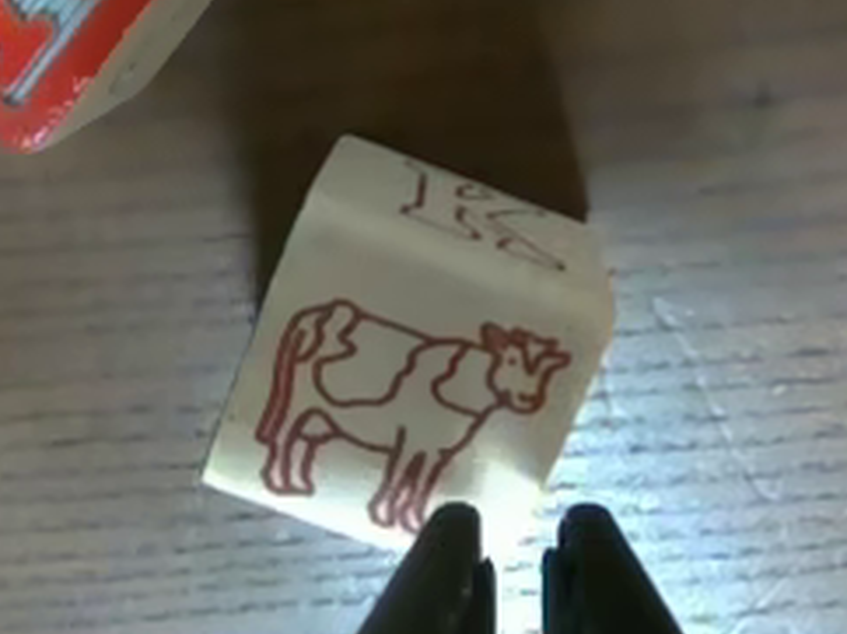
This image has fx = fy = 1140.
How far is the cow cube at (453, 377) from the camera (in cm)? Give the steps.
Real span ≈ 2.9 cm
Opposite edges: (264, 304), (571, 423)
Apparent span = √((571 − 264)² + (423 − 304)²) = 329 px
Distance = focal length × real span / apparent span = 1140 × 2.9 / 329 = 10.0 cm
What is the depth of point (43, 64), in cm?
9.5
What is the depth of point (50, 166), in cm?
12.8
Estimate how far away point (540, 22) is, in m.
0.125
